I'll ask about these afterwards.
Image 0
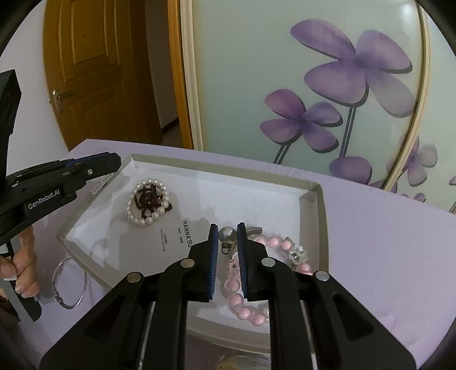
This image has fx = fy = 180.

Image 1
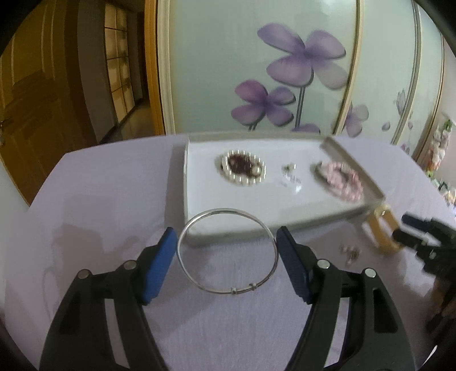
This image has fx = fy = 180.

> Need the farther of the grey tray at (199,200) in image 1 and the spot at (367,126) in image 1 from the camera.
The spot at (367,126) in image 1.
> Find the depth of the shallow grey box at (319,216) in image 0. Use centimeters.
17.4 centimeters.
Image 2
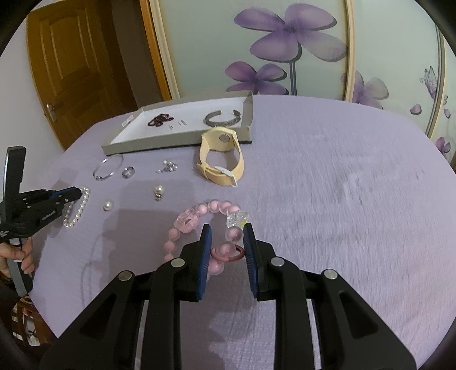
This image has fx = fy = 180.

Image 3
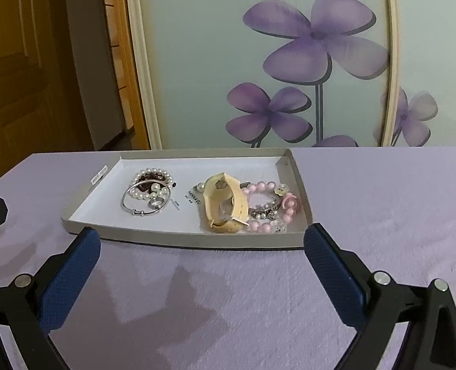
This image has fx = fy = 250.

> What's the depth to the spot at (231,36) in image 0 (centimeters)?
39.5 centimeters.
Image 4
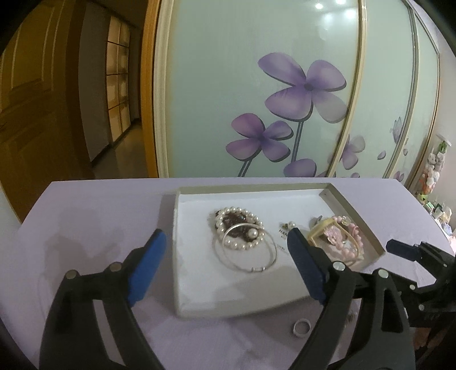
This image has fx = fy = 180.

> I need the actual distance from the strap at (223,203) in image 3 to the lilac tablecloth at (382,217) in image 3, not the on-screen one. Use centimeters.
21.0 centimeters.
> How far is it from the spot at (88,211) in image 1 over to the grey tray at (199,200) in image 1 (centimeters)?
16.7 centimeters.
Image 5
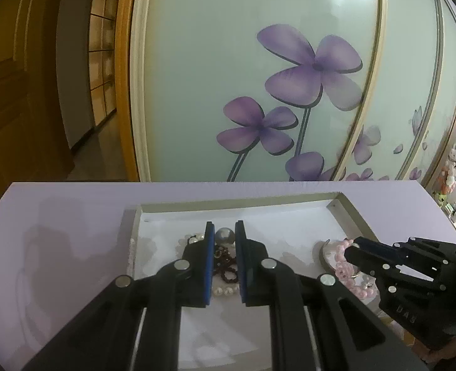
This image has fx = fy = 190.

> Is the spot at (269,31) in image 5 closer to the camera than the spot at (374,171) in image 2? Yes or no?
No.
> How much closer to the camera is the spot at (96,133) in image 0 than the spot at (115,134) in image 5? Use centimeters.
101.7 centimeters.
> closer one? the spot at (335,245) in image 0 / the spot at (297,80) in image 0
The spot at (335,245) in image 0.
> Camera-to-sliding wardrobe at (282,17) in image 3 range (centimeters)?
57.3 centimeters.
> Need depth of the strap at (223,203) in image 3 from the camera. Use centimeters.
31.7 centimeters.
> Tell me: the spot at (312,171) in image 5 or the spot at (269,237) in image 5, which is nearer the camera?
The spot at (269,237) in image 5.
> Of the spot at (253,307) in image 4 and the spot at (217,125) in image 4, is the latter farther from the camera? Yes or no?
Yes.
